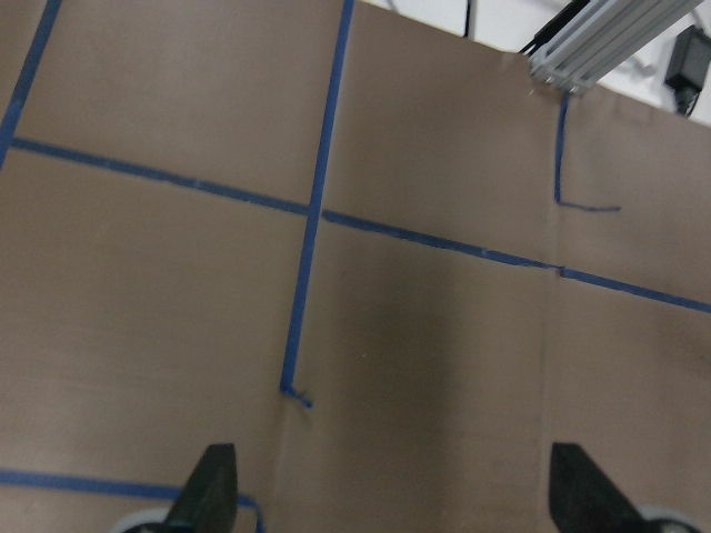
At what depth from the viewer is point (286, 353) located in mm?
412

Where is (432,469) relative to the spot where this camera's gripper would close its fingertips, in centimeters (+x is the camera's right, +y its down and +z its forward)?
(5.0, 11.0, 26.9)

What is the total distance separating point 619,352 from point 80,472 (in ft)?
1.579

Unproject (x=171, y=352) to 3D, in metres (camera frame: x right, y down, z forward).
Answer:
(-0.140, 0.063, 0.387)

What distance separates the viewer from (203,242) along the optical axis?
41.2 centimetres

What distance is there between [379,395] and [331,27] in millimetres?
345

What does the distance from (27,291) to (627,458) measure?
1.749 ft

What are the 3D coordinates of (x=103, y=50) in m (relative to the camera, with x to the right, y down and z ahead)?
(-0.209, -0.179, 0.421)

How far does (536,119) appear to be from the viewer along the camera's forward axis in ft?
1.778

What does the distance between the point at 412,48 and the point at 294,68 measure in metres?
0.126

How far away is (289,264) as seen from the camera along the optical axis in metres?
0.429

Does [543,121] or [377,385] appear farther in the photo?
[543,121]

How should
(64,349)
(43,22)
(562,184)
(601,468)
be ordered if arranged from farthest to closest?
(562,184) → (601,468) → (43,22) → (64,349)

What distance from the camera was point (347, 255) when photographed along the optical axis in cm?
44.6

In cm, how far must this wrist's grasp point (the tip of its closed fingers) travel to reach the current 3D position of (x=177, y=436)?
26.9

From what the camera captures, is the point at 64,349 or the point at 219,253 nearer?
the point at 64,349

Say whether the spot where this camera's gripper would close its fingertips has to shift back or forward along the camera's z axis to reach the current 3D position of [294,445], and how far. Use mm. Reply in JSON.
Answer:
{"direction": "forward", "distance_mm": 240}

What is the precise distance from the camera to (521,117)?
1.762 ft

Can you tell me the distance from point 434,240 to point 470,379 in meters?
0.129

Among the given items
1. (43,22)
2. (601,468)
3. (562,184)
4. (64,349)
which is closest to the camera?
(64,349)

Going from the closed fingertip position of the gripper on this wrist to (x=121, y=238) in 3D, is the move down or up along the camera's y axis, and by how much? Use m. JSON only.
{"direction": "up", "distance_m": 0.081}

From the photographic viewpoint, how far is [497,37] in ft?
2.125

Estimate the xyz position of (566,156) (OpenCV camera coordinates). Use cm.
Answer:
(21.9, -11.9, 54.4)

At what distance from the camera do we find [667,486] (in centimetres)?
49.6

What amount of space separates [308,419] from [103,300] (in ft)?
0.586

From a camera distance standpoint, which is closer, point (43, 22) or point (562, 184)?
point (43, 22)

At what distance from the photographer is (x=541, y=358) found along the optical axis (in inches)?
19.00
